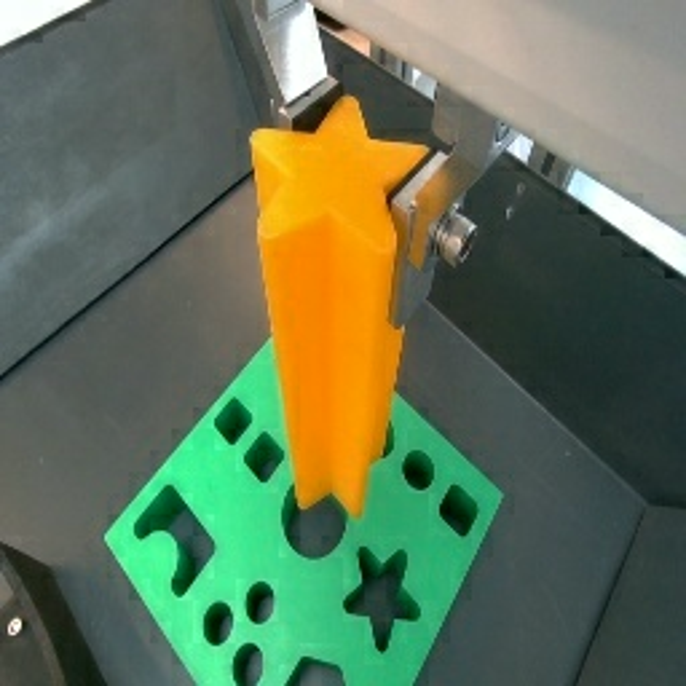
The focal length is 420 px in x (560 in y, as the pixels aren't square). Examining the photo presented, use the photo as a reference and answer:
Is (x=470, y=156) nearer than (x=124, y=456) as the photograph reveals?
Yes

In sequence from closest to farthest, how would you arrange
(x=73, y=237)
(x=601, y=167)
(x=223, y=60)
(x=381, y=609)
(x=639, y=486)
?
(x=601, y=167) < (x=381, y=609) < (x=639, y=486) < (x=73, y=237) < (x=223, y=60)

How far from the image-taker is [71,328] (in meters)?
0.47

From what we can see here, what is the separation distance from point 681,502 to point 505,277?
0.695 ft

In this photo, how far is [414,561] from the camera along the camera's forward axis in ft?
1.06

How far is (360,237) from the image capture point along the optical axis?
0.11 m

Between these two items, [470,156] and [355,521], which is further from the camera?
[355,521]

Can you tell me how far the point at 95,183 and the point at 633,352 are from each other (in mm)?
545

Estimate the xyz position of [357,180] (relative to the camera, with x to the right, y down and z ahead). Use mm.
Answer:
(6, -34, 117)

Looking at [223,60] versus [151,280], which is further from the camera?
[223,60]

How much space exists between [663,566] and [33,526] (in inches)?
21.48

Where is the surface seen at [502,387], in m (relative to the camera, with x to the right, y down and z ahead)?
(0.178, 0.035, 0.443)

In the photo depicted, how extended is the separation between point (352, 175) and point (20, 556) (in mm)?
362

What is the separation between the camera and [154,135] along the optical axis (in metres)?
0.50

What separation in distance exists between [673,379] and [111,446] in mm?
493

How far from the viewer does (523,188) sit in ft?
1.10

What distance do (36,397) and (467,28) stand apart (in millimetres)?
497

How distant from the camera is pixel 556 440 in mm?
419

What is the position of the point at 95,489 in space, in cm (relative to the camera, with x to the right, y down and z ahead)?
(-22.6, 10.3, 39.0)

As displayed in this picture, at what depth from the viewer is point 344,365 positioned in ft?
0.47

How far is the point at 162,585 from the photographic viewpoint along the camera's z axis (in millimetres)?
311

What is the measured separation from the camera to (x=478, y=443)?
16.39 inches

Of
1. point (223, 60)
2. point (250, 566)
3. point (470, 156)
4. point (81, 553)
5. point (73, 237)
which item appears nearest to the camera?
point (470, 156)
